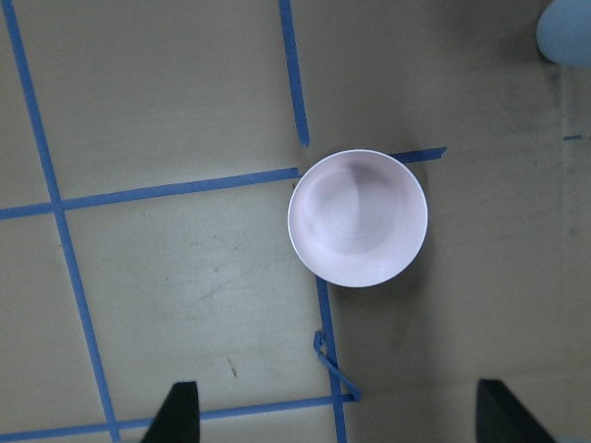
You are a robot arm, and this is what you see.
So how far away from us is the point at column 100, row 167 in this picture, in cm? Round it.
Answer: It's about 42 centimetres away.
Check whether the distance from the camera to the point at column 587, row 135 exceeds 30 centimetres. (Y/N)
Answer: Y
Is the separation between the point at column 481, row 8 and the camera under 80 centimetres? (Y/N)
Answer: Y
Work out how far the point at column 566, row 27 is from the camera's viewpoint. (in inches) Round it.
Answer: It's roughly 13 inches from the lens.
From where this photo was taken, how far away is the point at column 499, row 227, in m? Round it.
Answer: Depth: 0.43 metres.
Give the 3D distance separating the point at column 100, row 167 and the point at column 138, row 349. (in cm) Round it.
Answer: The distance is about 19 centimetres.
